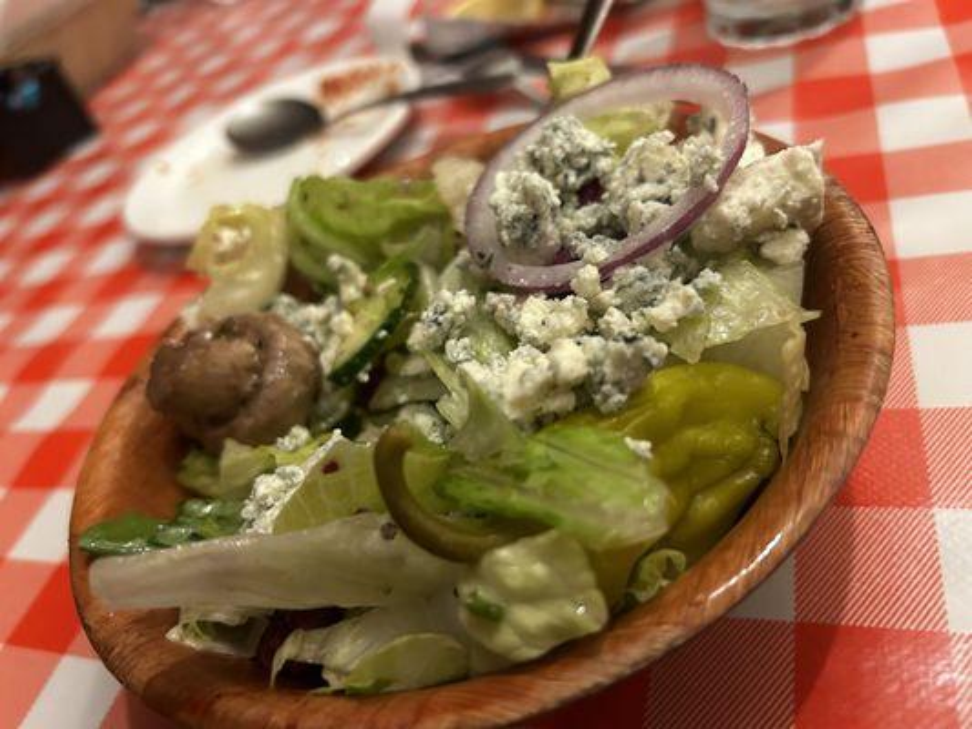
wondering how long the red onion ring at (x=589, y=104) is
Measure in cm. 7.8 cm.
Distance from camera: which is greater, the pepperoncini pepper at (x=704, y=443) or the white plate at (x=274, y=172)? The white plate.
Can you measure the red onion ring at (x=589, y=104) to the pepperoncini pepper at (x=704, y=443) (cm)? 10.9 cm.
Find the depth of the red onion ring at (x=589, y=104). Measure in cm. 37.3 cm.
